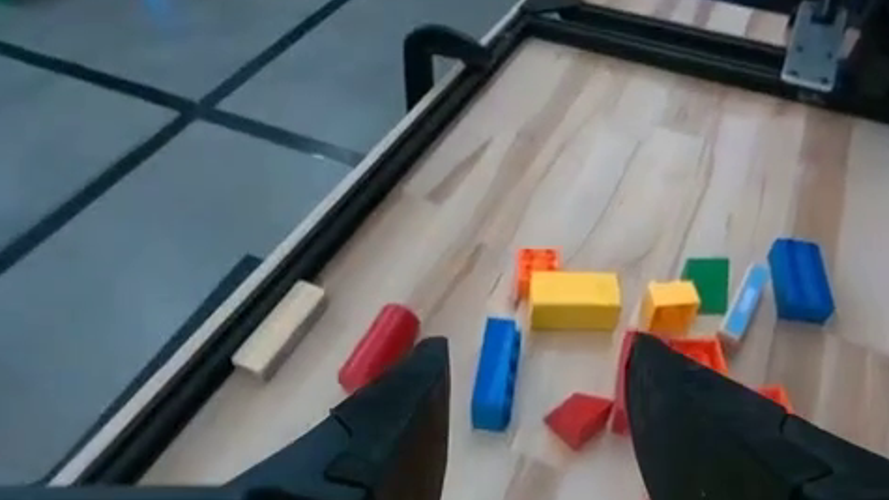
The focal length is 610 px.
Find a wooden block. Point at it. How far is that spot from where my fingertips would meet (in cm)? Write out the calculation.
Where the fingertips would meet: pixel (535, 368), depth ~ 11.0 cm
Wooden block: pixel (268, 347), depth ~ 40.4 cm
Forward = object depth - fingertip depth = 40.4 - 11.0 = 29.4 cm
Right of the fingertips ~ -15.1 cm
Down from the fingertips ~ 3.7 cm
Distance = sqrt(forward**2 + right**2 + down**2) = sqrt(29.4**2 + (-15.1)**2 + 3.7**2) = 33.3 cm
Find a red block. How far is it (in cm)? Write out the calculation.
Pixel: (575, 422)
Edge pixels: (559, 435), (603, 398)
Size in pixels = sqrt((603 - 559)**2 + (435 - 398)**2) = 57 px
Physical size ~ 3.6 cm
Distance from the camera = focal length * physical size / size in pixels = 610 * 3.6 / 57 = 38.5 cm
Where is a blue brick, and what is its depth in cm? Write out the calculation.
Pixel: (796, 255)
Edge pixels: (774, 285), (826, 276)
Size in pixels = sqrt((826 - 774)**2 + (285 - 276)**2) = 53 px
Physical size ~ 3.6 cm
Distance from the camera = focal length * physical size / size in pixels = 610 * 3.6 / 53 = 41.4 cm
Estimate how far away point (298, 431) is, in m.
0.381
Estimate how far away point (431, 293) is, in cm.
45.7
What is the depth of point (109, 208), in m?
1.805
